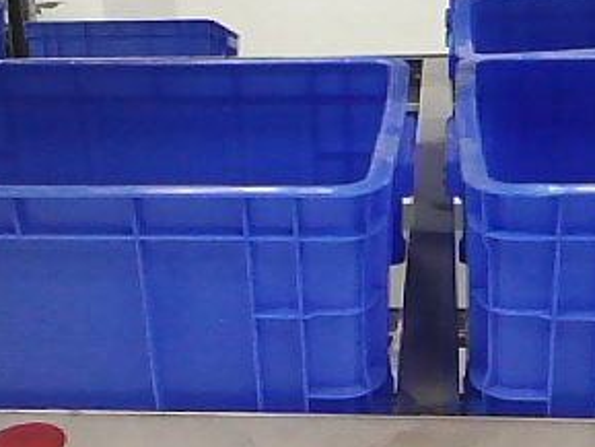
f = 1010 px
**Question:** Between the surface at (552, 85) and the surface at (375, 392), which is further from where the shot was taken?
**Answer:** The surface at (552, 85).

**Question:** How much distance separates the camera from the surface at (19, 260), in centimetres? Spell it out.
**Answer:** Sixty centimetres.

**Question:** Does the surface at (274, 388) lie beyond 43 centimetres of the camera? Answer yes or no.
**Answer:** Yes.

